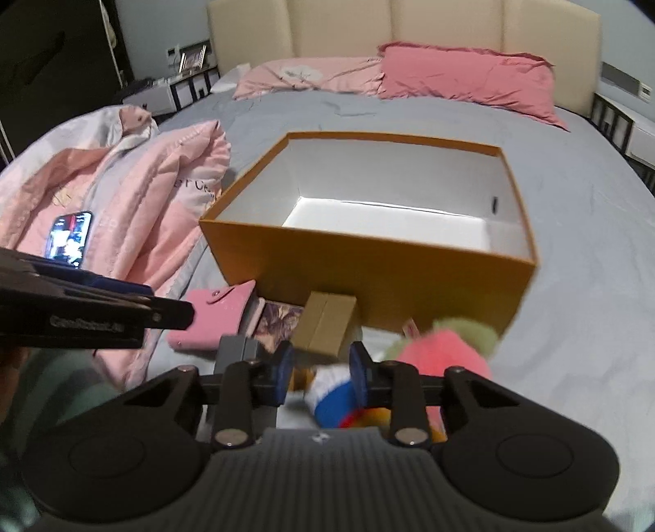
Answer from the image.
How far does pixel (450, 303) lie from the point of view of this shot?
About 0.244 m from the camera.

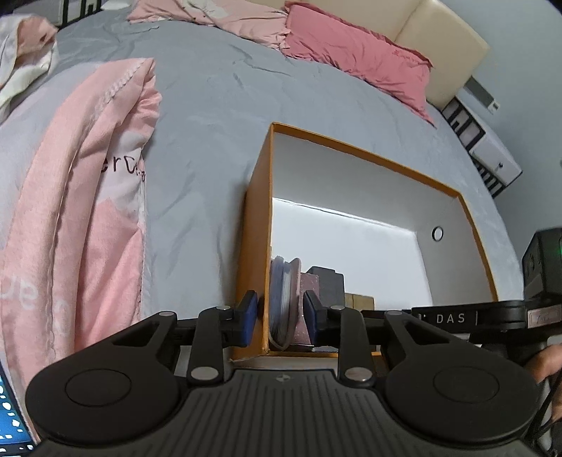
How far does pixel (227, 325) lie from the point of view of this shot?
About 0.101 m from the camera.

